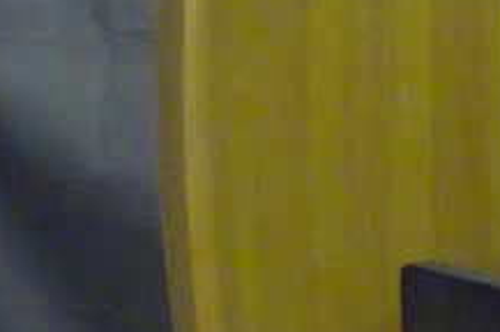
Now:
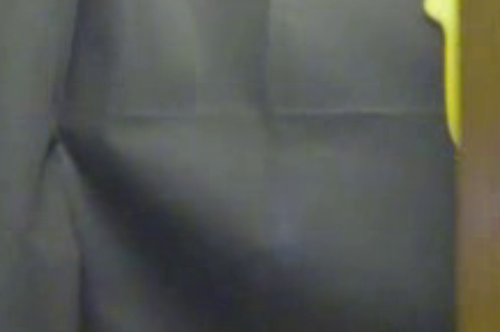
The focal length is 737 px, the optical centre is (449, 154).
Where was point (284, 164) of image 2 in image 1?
[124, 87]
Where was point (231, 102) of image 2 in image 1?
[74, 22]
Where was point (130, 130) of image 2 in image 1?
out of view
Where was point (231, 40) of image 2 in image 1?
out of view
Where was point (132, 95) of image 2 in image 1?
out of view
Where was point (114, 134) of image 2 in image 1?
out of view
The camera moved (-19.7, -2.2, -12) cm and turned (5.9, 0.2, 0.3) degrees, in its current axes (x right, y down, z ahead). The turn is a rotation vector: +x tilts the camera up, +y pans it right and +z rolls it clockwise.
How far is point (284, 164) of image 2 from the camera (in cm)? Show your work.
Match in image 1: (124, 87)
Lens distortion: too large to triangulate
Depth: about 101.9 cm
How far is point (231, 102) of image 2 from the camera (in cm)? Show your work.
Match in image 1: (74, 22)
Lens distortion: too large to triangulate
Depth: about 102.6 cm
